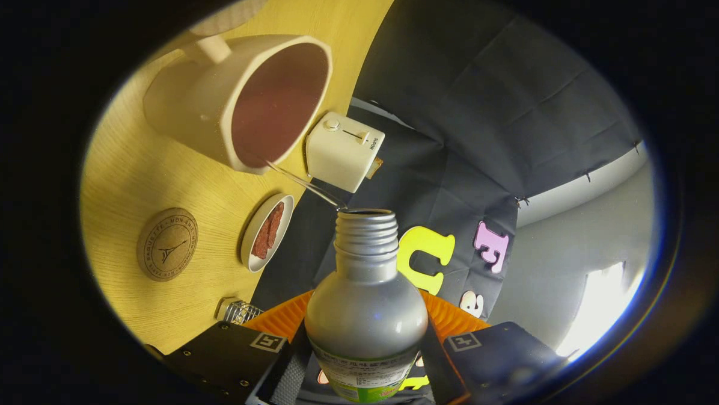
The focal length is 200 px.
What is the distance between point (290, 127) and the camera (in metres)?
0.106

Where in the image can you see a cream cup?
(238, 100)

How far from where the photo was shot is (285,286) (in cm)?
59.0

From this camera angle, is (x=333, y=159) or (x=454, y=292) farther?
(x=454, y=292)

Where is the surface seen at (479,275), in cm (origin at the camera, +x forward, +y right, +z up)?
(85.2, 65.0, -44.6)

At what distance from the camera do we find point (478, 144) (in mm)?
960

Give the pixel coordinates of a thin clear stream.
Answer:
(302, 182)

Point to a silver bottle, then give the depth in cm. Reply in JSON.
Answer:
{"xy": [365, 302], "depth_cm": 7.6}

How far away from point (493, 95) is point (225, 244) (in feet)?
3.959

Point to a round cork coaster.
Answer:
(167,244)

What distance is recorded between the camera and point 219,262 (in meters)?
0.234

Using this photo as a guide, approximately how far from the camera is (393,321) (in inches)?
2.83

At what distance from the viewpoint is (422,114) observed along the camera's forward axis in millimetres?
917

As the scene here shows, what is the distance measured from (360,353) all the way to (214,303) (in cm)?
33.2

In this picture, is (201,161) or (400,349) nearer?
(400,349)

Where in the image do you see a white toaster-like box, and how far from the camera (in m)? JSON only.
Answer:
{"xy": [344, 150], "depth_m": 0.403}

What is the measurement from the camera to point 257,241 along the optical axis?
1.024 feet

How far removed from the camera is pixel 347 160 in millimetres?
409

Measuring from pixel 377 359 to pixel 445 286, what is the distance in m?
0.874

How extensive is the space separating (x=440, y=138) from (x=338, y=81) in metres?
0.837

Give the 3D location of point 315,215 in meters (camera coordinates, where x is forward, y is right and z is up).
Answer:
(0.695, -0.157, -0.051)

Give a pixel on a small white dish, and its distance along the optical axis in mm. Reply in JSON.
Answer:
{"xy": [267, 231], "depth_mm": 359}
